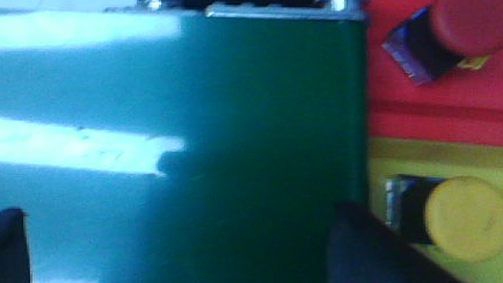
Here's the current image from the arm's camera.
### Suppose a fan blew on the red button at (473,13) from the side that faces the centre of the picture. Which way would it get pushed, left or right?
right

### If the red button at (473,13) were pushed a little toward the right edge of the frame, would it get farther from the centre?
yes

### If the yellow button at (467,213) were knocked straight sideways toward the farther of the photo's left and right edges, which edge would it head for, right or left?
left

### When laying out callouts, which side of the yellow button at (467,213), left or right, is farther from the gripper?
right

